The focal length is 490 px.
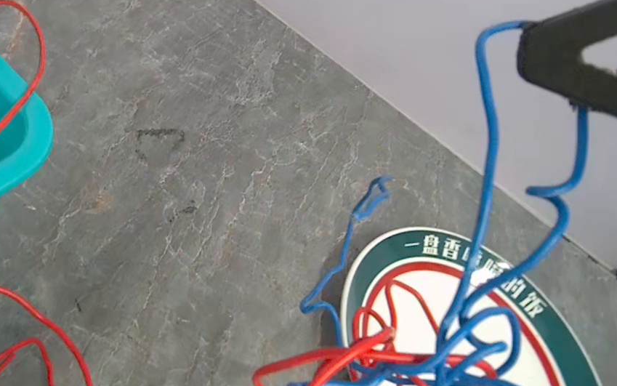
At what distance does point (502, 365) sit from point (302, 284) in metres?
0.146

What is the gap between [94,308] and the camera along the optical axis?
282mm

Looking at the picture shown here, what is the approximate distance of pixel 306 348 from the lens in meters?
0.340

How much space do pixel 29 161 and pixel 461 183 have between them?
0.411m

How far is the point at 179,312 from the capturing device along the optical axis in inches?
12.15

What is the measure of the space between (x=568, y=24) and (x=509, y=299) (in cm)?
30.0

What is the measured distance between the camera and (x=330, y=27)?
587 millimetres

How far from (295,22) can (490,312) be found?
0.367m

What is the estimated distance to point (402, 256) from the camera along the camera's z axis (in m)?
0.407

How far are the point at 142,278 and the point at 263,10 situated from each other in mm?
343

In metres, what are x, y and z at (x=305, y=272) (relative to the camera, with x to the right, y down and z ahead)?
(-0.006, 0.055, 0.374)

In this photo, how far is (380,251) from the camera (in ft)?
1.284

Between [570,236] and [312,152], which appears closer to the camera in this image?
[312,152]

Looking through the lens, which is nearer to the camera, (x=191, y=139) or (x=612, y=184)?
(x=191, y=139)

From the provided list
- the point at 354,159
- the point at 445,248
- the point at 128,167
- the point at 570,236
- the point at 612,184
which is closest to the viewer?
the point at 128,167

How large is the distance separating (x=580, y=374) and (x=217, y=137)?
0.311 metres

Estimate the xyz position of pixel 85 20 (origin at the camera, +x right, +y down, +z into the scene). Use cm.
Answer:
(-20.4, -14.9, 41.7)

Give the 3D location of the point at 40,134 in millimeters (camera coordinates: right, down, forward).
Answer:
(-127, -27, 211)

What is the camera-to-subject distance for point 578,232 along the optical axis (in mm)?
612

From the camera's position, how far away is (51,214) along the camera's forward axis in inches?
11.84

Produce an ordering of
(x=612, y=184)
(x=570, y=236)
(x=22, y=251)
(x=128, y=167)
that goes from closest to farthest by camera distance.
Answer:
(x=22, y=251), (x=128, y=167), (x=612, y=184), (x=570, y=236)

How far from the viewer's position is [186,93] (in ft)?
1.383

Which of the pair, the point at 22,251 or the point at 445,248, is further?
the point at 445,248
